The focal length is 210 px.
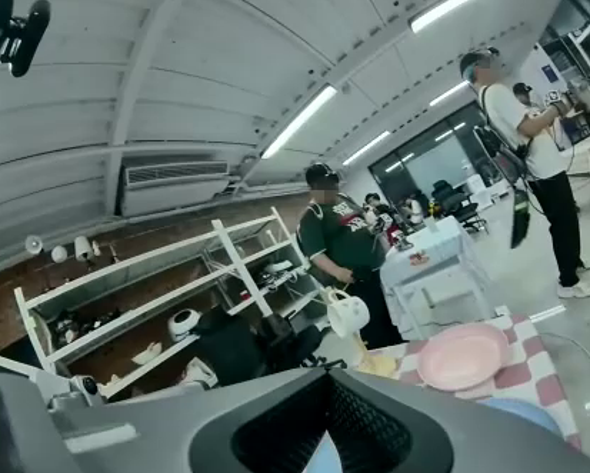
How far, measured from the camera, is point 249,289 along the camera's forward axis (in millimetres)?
2346

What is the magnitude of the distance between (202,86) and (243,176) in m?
1.724

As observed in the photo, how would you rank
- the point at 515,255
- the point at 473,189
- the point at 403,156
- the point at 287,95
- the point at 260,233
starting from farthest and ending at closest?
1. the point at 403,156
2. the point at 473,189
3. the point at 260,233
4. the point at 287,95
5. the point at 515,255

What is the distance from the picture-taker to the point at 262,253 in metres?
2.739

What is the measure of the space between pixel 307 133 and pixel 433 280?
3.210 metres

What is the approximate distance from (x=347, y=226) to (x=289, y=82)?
6.460 feet

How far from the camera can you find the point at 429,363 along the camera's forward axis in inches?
18.74

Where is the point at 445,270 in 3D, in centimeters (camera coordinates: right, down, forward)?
(96.4, 20.4, 116.8)

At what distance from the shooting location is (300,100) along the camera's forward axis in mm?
2610

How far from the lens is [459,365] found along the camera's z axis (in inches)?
15.66

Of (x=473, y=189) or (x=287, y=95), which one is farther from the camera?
(x=473, y=189)

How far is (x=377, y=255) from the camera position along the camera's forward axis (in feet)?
4.452

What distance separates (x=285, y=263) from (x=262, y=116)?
1952 millimetres

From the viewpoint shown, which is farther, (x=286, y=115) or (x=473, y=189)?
(x=473, y=189)

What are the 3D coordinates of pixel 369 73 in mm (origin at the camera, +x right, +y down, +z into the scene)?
(955, -2346, 2601)

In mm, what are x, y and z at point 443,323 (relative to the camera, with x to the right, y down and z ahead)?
(1301, 755, 1514)

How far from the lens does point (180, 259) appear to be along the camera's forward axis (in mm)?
2528

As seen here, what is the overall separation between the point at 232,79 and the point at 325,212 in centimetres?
166.4

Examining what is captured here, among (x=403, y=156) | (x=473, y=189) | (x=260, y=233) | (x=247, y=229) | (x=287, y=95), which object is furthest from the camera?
(x=403, y=156)

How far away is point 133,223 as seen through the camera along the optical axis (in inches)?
94.53

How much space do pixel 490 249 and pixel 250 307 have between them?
330.6 cm

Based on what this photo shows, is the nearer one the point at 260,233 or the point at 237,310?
the point at 237,310

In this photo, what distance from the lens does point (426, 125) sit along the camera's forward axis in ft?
14.917
